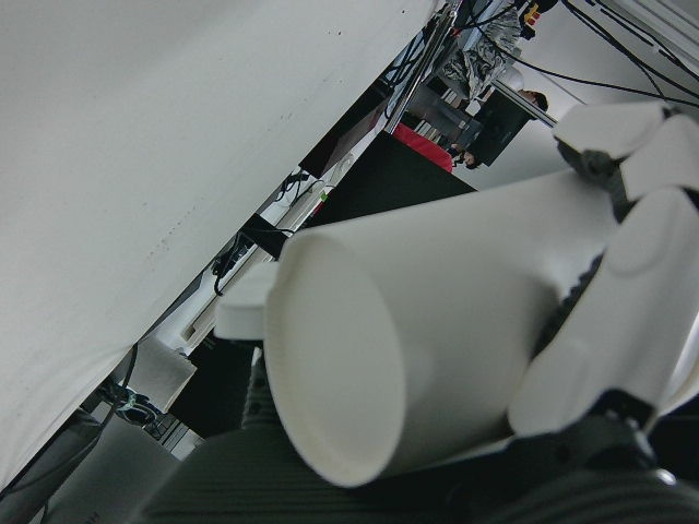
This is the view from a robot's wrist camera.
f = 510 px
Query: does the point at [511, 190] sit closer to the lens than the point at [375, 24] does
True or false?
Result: True
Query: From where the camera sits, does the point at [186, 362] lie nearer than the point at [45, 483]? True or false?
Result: False
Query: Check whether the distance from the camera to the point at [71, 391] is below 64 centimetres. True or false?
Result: True
